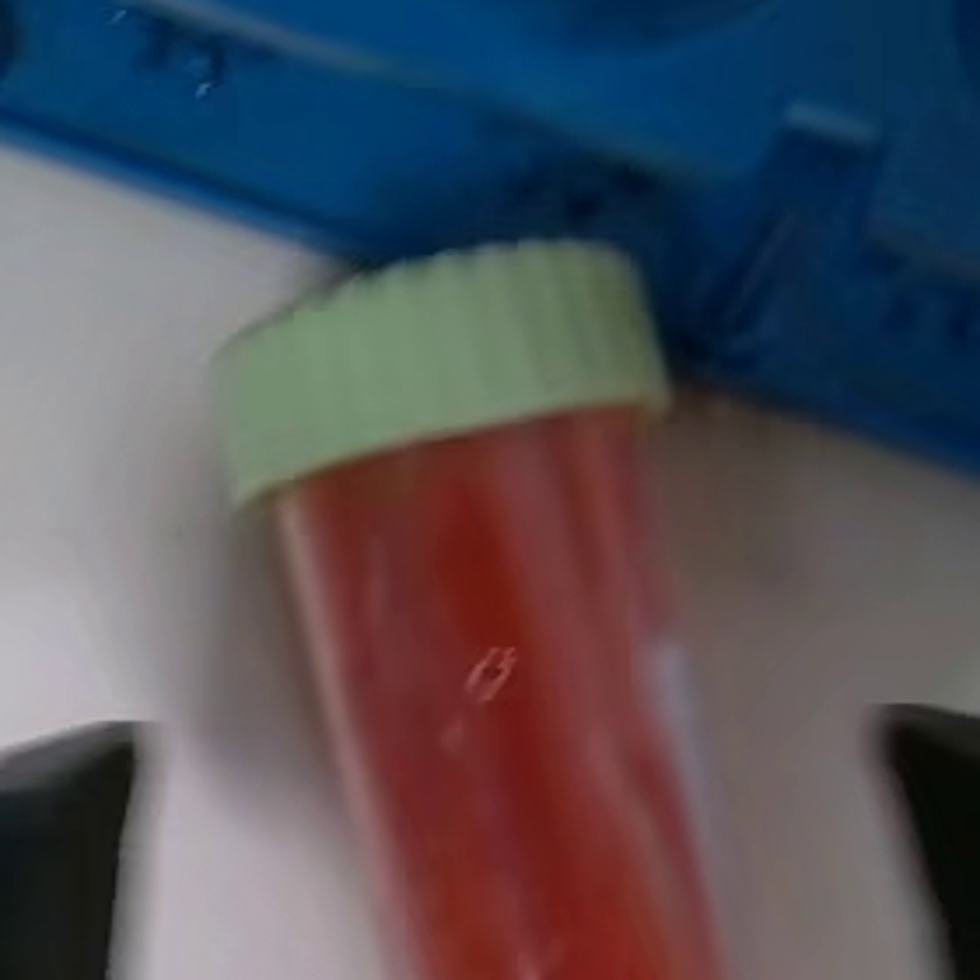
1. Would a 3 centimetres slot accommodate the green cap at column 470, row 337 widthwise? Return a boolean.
true
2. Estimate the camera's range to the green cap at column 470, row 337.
It's 10.4 centimetres away.
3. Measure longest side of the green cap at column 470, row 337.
Roughly 3.4 centimetres at its longest.
